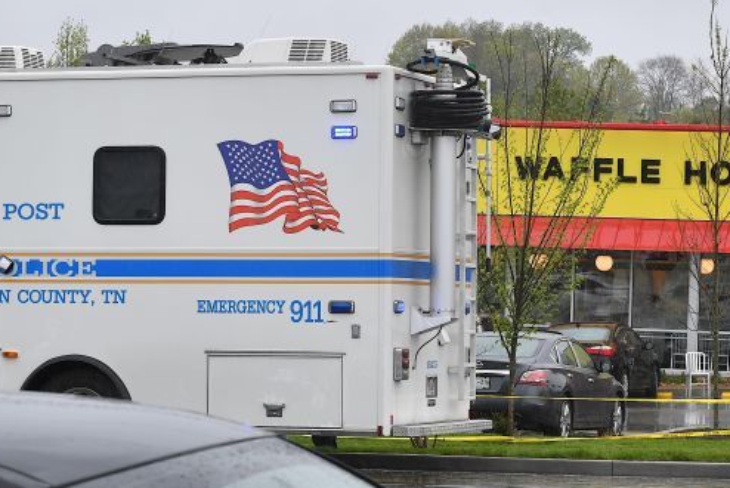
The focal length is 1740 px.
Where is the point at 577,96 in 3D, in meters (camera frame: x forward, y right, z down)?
(34.28, 4.21, -2.92)

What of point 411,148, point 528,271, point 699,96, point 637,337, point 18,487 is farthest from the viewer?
point 699,96

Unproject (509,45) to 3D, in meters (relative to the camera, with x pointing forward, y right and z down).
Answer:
(26.65, 2.22, -3.06)

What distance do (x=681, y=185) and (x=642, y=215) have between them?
1.09m

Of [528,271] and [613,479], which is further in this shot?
[528,271]

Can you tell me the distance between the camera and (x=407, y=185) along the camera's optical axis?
47.0 feet

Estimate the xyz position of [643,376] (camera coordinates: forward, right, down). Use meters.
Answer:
(31.93, 5.15, 2.45)

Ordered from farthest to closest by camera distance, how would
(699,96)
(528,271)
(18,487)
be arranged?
(699,96)
(528,271)
(18,487)

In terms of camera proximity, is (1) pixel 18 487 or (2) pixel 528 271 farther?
(2) pixel 528 271

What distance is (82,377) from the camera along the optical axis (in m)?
14.9

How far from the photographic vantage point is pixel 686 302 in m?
38.8

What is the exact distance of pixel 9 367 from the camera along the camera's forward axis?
14723mm

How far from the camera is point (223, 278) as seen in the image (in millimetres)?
14321

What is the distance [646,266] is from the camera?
127 feet

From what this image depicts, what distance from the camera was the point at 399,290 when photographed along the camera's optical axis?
1422 centimetres

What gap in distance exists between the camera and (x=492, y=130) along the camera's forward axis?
15.5 metres

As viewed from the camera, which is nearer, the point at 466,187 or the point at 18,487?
the point at 18,487

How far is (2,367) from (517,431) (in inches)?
316

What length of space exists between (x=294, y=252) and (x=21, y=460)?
34.6 ft

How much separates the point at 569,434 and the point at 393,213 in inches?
313

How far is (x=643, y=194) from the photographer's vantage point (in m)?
38.0

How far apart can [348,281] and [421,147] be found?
4.56 ft

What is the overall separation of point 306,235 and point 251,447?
10.0 metres
